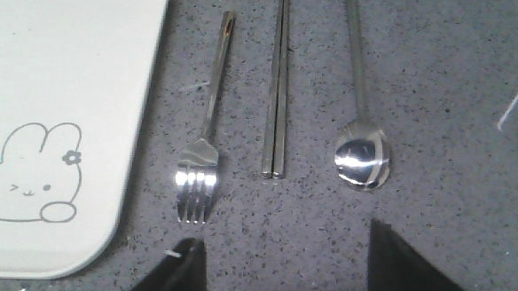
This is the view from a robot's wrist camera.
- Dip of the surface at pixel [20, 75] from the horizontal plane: 0°
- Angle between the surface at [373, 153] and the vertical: 87°
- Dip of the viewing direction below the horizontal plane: 57°
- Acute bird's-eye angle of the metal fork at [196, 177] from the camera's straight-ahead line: 4°
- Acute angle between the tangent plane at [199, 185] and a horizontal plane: 9°
